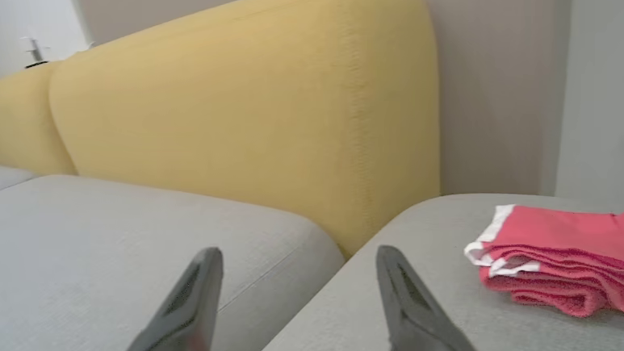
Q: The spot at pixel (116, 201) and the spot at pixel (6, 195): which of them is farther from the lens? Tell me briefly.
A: The farther one is the spot at pixel (6, 195).
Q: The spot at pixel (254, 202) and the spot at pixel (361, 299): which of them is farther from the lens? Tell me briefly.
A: The farther one is the spot at pixel (254, 202).
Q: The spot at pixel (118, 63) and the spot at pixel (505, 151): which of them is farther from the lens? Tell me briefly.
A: The farther one is the spot at pixel (118, 63).
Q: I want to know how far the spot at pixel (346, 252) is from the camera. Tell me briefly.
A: Roughly 0.689 meters from the viewpoint.
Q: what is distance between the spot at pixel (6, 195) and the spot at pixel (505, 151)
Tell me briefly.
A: Best guess: 1.240 meters.
